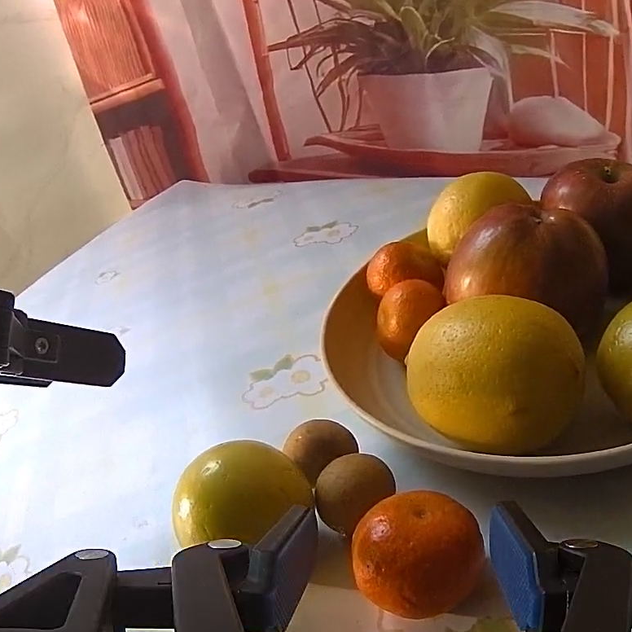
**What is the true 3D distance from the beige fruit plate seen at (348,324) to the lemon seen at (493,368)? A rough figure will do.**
Roughly 11 cm.

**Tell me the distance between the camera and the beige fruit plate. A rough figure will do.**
It's 29 cm away.

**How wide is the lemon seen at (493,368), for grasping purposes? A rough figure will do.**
Looks like 6 cm.

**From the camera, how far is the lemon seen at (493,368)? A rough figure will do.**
The lemon seen at (493,368) sits about 19 cm away.

